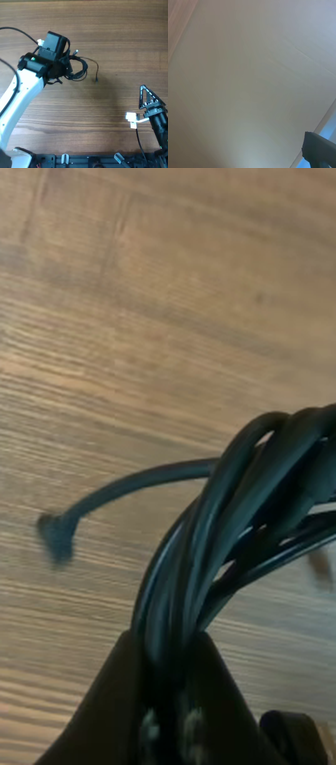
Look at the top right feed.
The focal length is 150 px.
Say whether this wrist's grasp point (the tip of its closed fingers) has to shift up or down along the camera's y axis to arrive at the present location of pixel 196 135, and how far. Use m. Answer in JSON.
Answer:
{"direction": "down", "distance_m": 0.189}

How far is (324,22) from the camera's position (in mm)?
667

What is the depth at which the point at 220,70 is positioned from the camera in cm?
60.5

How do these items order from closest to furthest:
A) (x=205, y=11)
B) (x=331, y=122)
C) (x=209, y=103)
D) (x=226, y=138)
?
1. (x=205, y=11)
2. (x=209, y=103)
3. (x=226, y=138)
4. (x=331, y=122)

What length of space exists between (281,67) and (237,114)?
10.78 inches

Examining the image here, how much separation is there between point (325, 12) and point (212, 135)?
0.71 meters

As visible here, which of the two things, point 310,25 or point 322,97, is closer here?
point 310,25

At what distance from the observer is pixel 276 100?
68.4 cm

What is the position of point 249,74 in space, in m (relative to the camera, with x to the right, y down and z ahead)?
(-0.011, -0.038, 0.635)

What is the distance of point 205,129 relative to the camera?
63.5 cm

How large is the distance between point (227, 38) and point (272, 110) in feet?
1.21

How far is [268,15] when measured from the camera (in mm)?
608

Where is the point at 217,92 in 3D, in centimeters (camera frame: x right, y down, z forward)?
(-14.6, 3.6, 61.7)

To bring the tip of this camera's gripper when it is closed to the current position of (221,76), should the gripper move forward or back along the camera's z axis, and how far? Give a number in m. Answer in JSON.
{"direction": "forward", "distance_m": 0.516}

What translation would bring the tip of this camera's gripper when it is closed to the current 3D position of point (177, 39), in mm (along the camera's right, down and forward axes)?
(-256, -194, 417)

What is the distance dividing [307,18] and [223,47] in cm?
36.6

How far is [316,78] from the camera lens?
0.71 meters

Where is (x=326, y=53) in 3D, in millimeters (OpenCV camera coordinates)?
(319, -133, 696)

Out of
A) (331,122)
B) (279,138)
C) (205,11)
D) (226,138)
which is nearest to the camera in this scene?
(205,11)

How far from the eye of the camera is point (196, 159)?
0.65m

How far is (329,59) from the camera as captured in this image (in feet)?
2.31

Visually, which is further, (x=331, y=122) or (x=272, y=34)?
(x=331, y=122)

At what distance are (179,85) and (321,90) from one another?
0.62 m

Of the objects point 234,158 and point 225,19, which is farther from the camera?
point 234,158

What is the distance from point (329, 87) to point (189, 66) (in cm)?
62.2

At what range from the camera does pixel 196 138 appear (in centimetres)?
63.3

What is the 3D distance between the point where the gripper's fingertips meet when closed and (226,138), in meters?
0.61
